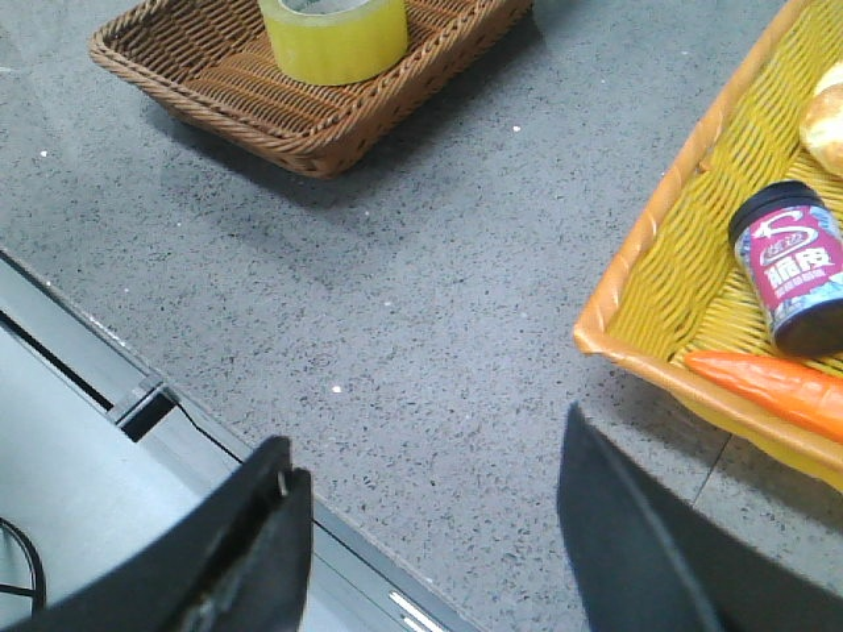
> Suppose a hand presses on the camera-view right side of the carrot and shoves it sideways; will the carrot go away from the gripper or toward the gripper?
Toward the gripper.
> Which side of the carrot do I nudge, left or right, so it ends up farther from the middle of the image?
Left.
